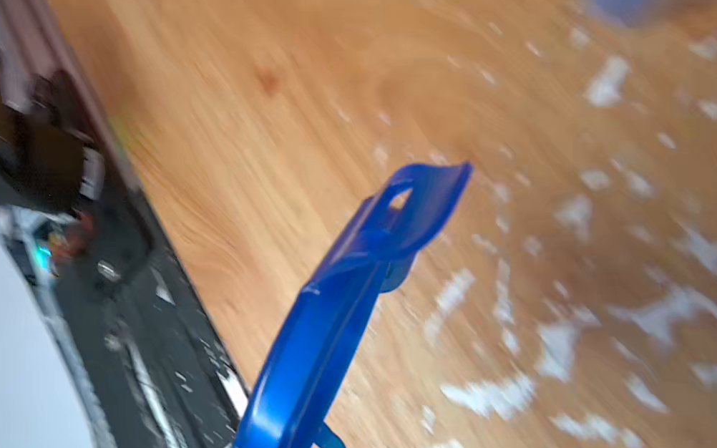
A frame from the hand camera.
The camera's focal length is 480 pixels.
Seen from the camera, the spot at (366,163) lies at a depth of 282 millimetres.
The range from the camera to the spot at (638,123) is 246 millimetres.
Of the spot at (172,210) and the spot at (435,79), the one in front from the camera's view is the spot at (435,79).
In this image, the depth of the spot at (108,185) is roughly 341 millimetres.
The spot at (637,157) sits 243 millimetres from the camera.
